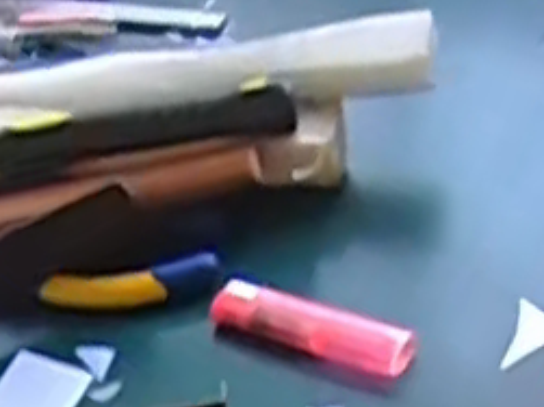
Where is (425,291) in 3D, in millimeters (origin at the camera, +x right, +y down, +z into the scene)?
(61, 35, 542)

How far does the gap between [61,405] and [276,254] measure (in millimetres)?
116

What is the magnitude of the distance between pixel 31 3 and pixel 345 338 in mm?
377

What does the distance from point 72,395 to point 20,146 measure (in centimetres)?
12.3

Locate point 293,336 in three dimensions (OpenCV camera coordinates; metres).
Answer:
(0.008, 0.049, 0.503)

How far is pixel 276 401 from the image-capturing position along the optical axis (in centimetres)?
47.6

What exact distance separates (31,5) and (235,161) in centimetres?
26.2

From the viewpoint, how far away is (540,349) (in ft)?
1.573

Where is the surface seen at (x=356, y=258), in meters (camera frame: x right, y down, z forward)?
(0.035, 0.023, 0.569)

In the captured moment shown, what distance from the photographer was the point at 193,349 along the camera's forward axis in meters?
0.510

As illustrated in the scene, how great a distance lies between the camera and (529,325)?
49.2 centimetres

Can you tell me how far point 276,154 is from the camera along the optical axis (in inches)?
22.05

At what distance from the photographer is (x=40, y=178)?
571 millimetres

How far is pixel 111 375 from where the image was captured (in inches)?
19.66

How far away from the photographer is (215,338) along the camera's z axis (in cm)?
51.4

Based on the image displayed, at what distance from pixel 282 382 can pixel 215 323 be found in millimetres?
44

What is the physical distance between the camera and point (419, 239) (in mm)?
578

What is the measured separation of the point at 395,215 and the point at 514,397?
0.138 meters
